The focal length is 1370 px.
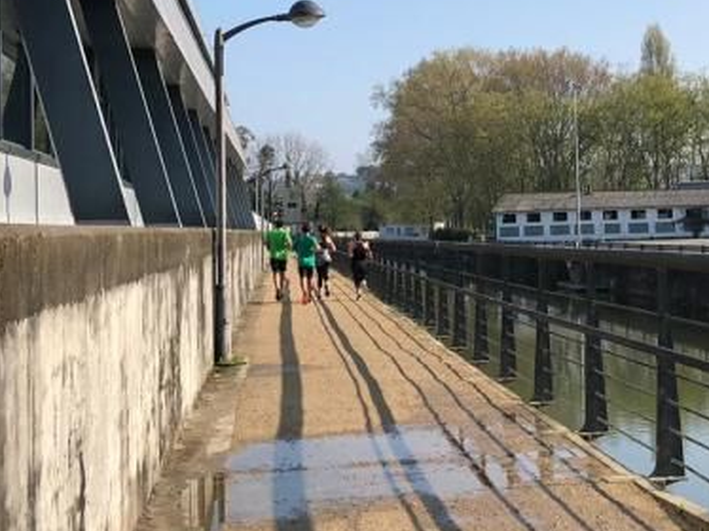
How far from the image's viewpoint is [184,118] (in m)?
31.5

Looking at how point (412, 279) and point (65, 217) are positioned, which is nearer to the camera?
point (65, 217)

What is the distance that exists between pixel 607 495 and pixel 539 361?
4340mm

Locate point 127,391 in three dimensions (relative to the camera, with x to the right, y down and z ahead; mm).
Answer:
(-1194, 665, 7560)

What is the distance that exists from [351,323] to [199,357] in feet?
29.6

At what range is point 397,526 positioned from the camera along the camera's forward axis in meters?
7.53

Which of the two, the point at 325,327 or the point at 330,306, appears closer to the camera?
the point at 325,327

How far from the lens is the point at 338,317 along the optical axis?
25.3 metres

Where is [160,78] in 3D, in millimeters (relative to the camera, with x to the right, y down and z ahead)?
(-3386, -3296, 24455)

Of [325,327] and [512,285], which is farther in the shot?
[325,327]

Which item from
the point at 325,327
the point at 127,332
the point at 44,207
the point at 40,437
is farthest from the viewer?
the point at 325,327

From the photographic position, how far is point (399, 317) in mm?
25319

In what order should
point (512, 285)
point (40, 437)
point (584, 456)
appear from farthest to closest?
point (512, 285)
point (584, 456)
point (40, 437)

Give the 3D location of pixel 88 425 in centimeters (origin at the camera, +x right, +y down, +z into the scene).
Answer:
(-111, 67, 602)

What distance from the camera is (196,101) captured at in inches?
1301

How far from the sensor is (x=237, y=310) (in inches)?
1065

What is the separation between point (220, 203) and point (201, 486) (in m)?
8.92

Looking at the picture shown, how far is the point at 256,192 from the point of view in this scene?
7097 centimetres

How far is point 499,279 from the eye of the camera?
15657 mm

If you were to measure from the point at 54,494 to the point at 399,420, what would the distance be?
6.49 m

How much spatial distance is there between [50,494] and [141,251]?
11.8 ft

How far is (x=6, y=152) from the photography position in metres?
14.9

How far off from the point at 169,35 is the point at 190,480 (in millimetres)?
13455
